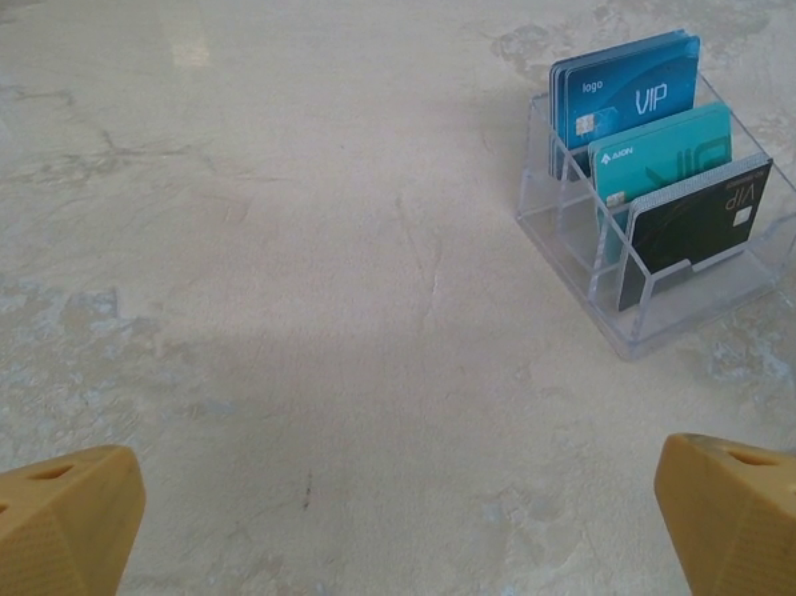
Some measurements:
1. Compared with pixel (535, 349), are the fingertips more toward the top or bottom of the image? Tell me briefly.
The fingertips are nearer the bottom of the image than pixel (535, 349).
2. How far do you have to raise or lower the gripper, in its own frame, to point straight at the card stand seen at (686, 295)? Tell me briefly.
Move the gripper 53 millimeters down.
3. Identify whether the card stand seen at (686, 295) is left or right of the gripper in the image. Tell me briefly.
From what I can see, right.
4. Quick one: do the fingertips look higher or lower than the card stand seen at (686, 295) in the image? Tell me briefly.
In the image, the fingertips appear lower than the card stand seen at (686, 295).
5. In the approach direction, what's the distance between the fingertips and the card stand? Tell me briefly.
162 millimeters from the fingertips.
